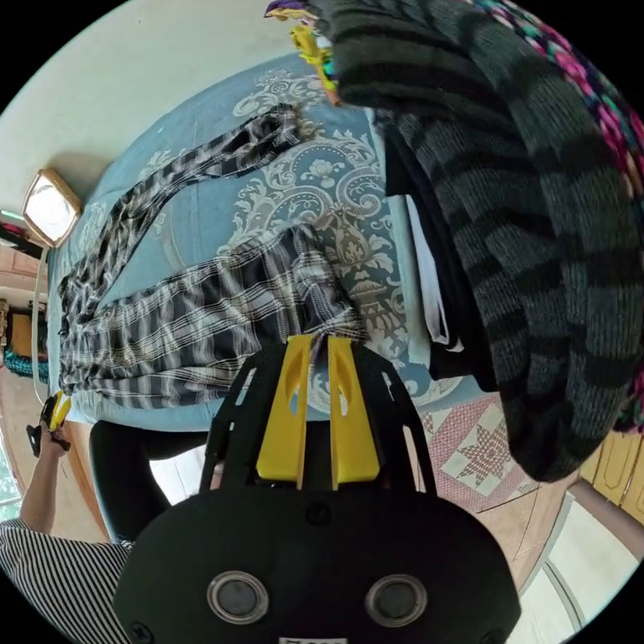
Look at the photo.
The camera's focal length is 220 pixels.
In camera coordinates, the spot at (339, 280) has a depth of 27 centimeters.
The spot at (399, 212) lies at a distance from the spot at (273, 152) of about 26 centimeters.
From where the picture was taken, the spot at (399, 212) is about 22 centimeters away.
Relative to the camera, the spot at (147, 323) sits at a depth of 34 centimeters.
The z-distance from the camera to the spot at (308, 314) is 27 centimeters.
